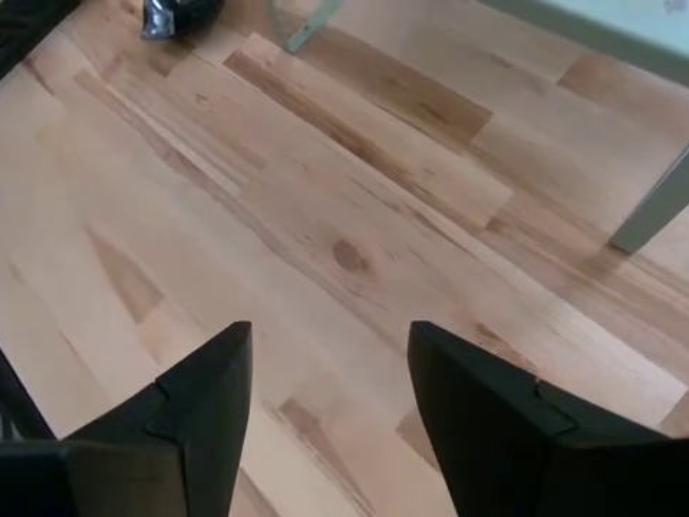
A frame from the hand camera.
Query: To get my fingers lined up with the stand at pixel x=675, y=181, which way and how far do I move sideways? Tell me briefly.
Result: 16.9 cm to the right, approximately.
Query: The stand at pixel x=675, y=181: still ahead of the fingertips after they advance 20 cm in the direction they face? Write 1 for yes and 0 for no.
Result: 0
